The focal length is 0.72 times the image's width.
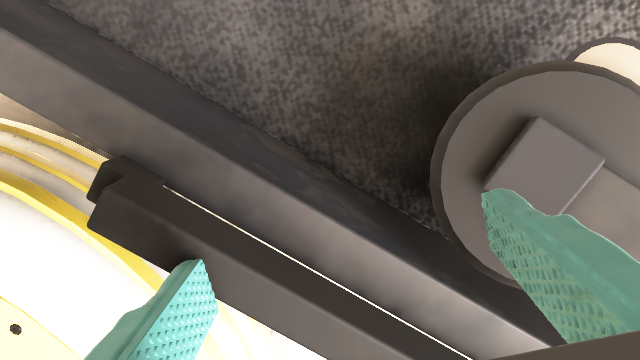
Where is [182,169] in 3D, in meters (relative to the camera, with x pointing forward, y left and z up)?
(0.220, 0.065, 0.005)

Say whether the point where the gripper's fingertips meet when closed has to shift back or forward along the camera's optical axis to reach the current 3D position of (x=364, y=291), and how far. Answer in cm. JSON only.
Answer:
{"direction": "forward", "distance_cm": 4.7}

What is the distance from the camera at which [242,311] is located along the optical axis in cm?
19.2

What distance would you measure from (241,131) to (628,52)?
211 millimetres

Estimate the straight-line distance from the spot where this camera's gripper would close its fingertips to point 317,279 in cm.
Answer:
3.4

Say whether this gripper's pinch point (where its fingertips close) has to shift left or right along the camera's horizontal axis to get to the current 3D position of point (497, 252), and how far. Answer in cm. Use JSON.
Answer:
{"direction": "right", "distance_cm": 5.5}

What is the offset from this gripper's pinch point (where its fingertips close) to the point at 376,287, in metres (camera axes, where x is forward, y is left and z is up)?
(0.047, -0.018, -0.024)

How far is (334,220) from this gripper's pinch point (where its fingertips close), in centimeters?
4.2

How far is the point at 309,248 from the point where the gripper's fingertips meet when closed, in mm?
46

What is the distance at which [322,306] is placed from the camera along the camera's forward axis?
191 mm

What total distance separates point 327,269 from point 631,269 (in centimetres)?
14.5

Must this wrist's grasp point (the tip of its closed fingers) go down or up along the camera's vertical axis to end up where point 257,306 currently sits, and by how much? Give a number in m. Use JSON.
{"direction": "down", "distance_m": 0.023}

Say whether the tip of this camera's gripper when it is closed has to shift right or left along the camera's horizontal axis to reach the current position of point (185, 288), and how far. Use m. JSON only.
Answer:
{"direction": "left", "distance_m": 0.057}

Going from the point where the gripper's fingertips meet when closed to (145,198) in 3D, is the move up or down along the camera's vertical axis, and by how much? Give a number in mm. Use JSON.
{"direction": "up", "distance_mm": 22}

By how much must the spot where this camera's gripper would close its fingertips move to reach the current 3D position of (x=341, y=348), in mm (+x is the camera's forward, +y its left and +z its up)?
(10, 1, -41)

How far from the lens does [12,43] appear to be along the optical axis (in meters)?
0.210

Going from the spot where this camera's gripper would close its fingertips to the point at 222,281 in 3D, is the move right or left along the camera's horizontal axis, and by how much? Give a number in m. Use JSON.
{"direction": "left", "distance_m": 0.049}

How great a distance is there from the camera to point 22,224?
0.269 m

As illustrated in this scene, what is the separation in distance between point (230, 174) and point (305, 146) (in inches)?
4.01

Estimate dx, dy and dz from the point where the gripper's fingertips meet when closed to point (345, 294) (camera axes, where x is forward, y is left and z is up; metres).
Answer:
(0.030, -0.002, -0.023)
